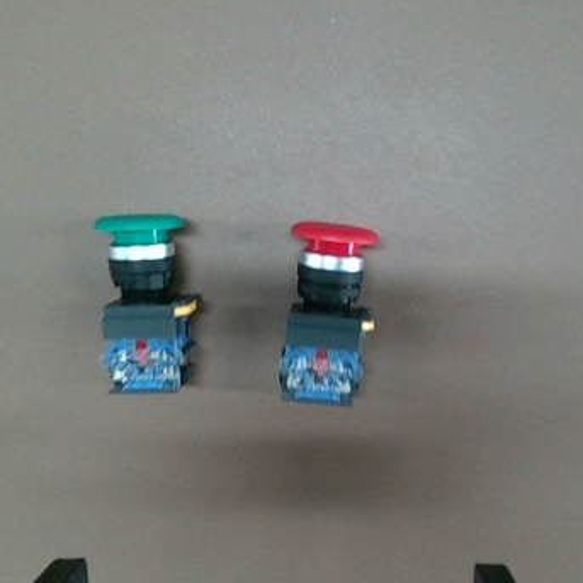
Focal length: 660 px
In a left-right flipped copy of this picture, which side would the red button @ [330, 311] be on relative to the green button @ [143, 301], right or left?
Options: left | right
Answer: left
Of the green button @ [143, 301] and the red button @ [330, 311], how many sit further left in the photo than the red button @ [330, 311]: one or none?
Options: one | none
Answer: one
